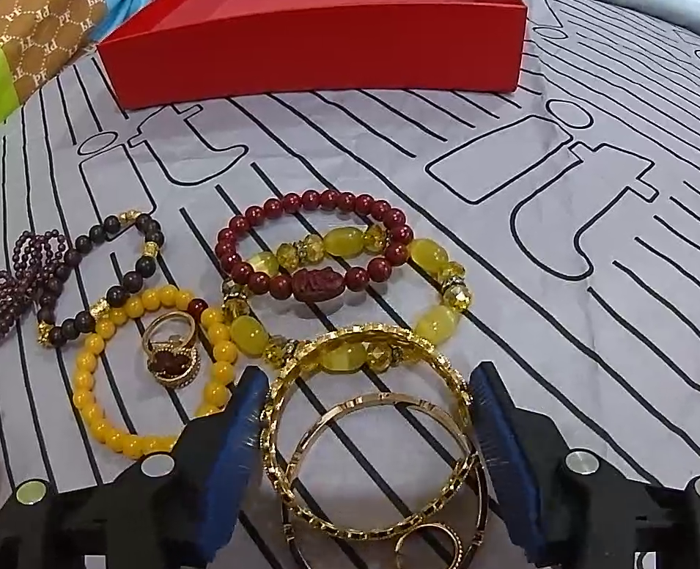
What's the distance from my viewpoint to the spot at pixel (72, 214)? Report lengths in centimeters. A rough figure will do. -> Its depth is about 19 centimeters.
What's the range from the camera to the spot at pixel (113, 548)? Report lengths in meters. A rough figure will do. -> Around 0.06 meters.
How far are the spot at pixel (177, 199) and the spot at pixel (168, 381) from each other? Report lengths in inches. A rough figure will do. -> My estimate is 4 inches.
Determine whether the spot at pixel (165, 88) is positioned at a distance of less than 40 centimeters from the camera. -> yes
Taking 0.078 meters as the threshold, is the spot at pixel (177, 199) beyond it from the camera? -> yes
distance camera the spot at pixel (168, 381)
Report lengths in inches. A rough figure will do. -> 5 inches or so.
